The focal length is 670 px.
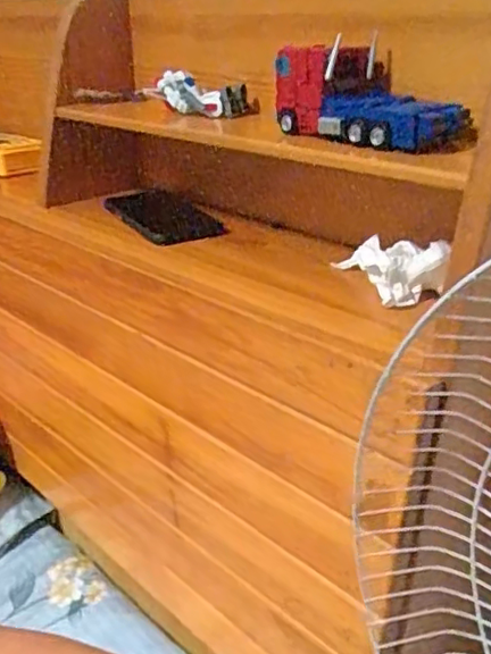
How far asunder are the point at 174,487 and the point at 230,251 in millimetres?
220

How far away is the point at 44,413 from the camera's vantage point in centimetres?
78.3

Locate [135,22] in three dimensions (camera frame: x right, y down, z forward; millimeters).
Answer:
(-119, -331, 706)

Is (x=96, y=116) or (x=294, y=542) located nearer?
(x=294, y=542)

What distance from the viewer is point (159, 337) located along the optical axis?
1.941 feet

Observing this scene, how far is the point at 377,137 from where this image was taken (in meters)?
0.473

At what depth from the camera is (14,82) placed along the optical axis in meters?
1.019

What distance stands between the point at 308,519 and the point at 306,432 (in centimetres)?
6.9

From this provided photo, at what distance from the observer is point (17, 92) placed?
1031mm

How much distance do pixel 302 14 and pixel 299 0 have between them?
1.4 centimetres

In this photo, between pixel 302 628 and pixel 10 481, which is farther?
pixel 10 481

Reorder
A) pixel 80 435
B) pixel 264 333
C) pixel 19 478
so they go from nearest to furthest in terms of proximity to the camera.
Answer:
1. pixel 264 333
2. pixel 80 435
3. pixel 19 478

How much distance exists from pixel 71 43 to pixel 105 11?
118 millimetres

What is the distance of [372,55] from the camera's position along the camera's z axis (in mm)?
521

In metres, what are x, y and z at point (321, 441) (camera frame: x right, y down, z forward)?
(0.054, 0.081, 0.480)

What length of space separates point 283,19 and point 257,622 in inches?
20.60

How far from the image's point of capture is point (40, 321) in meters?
0.753

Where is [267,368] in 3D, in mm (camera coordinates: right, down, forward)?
(16, 30, 498)

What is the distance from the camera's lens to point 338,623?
1.630 ft

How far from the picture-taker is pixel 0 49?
984 millimetres

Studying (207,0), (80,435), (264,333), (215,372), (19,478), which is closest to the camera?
(264,333)

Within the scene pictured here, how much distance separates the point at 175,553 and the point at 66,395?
0.212 m
